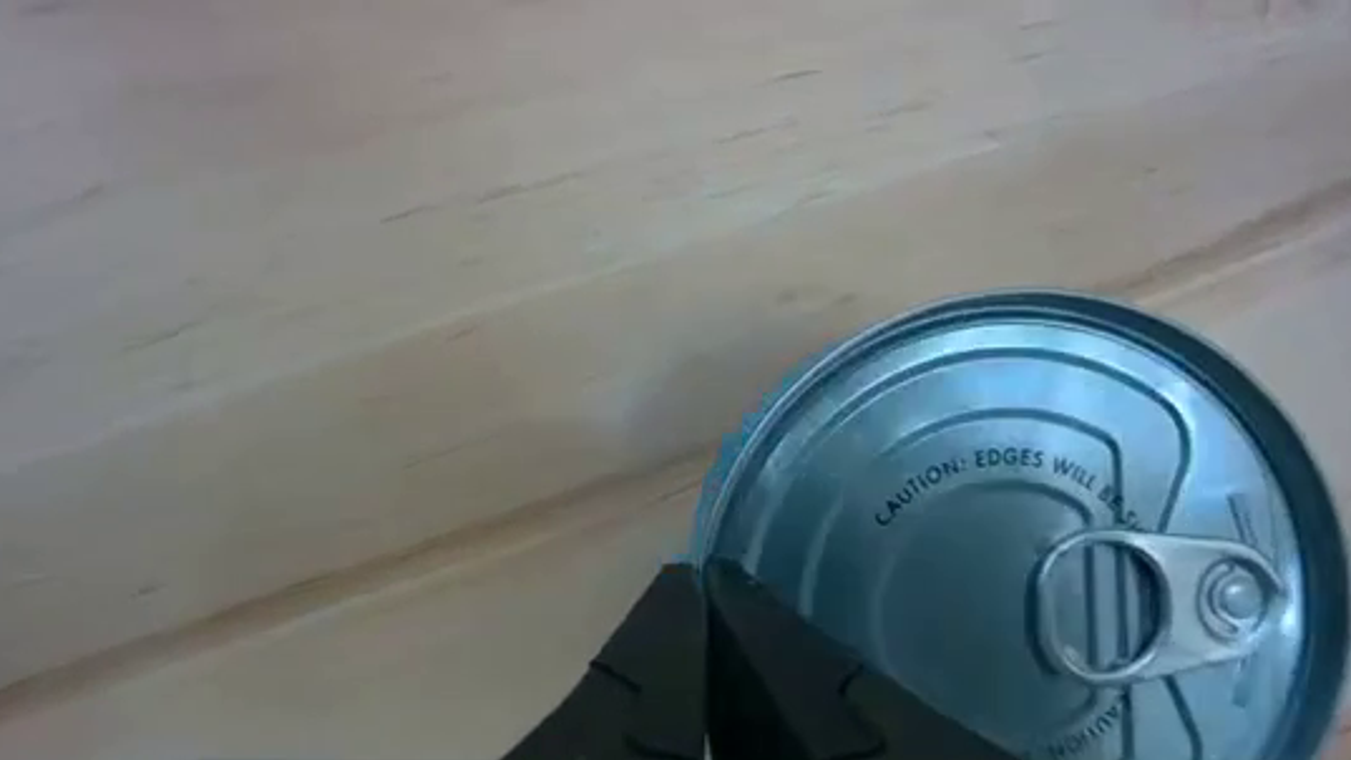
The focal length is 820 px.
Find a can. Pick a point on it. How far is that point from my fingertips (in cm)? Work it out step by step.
Where the fingertips would meet: at (703, 593), depth ≈ 11.0 cm
Can: at (1015, 489), depth ≈ 10.5 cm
Forward = object depth - fingertip depth = 10.5 - 11.0 = -0.5 cm
Right of the fingertips ≈ 4.0 cm
Down from the fingertips ≈ -1.4 cm
Total distance = √(forward² + right² + down²) = √((-0.5)² + 4.0² + (-1.4)²) = 4.3 cm
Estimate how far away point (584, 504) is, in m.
0.127
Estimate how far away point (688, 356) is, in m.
0.128
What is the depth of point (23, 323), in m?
0.112
